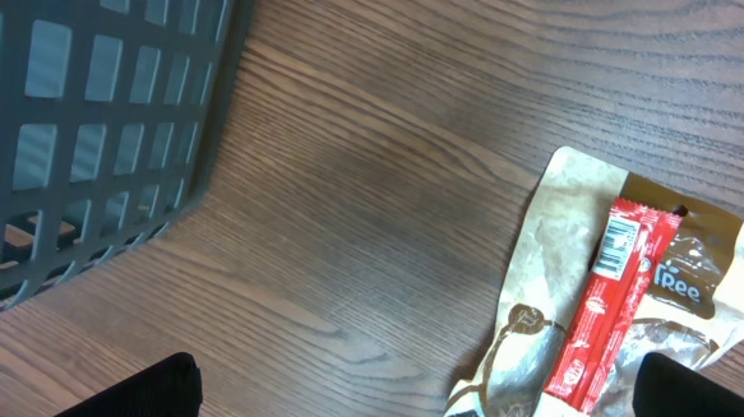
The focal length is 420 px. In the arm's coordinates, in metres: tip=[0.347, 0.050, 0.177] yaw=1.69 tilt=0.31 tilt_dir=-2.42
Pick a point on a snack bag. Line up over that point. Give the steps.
Snack bag: pixel (724, 276)
Spot straight below the gripper: (459, 228)
Offset right in the picture: about 0.150 m
Offset up in the picture: about -0.017 m
Picture right, in the arm's axes = (cos(yaw), sin(yaw)) = (cos(1.69), sin(1.69)) = (-0.119, 0.993)
Picture up, in the arm's axes = (-sin(yaw), cos(yaw)) = (-0.993, -0.119)
Move = offset right * picture right + offset up * picture up = 0.150 * (-0.119, 0.993) + (-0.017) * (-0.993, -0.119) = (-0.001, 0.151) m
Goal = tip + move = (0.347, 0.050) + (-0.001, 0.151) = (0.346, 0.201) m
Length of the move = sqrt((-0.001)^2 + 0.151^2) = 0.151 m
Lined up to begin with (within 0.02 m)? 0.151 >= 0.02, so no
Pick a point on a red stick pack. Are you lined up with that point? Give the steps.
Red stick pack: pixel (639, 234)
Spot straight below the gripper: (459, 228)
Offset right in the picture: about 0.098 m
Offset up in the picture: about 0.008 m
Picture right, in the arm's axes = (cos(yaw), sin(yaw)) = (cos(1.69), sin(1.69)) = (-0.119, 0.993)
Picture up, in the arm's axes = (-sin(yaw), cos(yaw)) = (-0.993, -0.119)
Move = offset right * picture right + offset up * picture up = 0.098 * (-0.119, 0.993) + 0.008 * (-0.993, -0.119) = (-0.020, 0.096) m
Goal = tip + move = (0.347, 0.050) + (-0.020, 0.096) = (0.327, 0.146) m
Length of the move = sqrt((-0.020)^2 + 0.096^2) = 0.098 m
Lined up (within 0.02 m)? 0.098 >= 0.02, so no
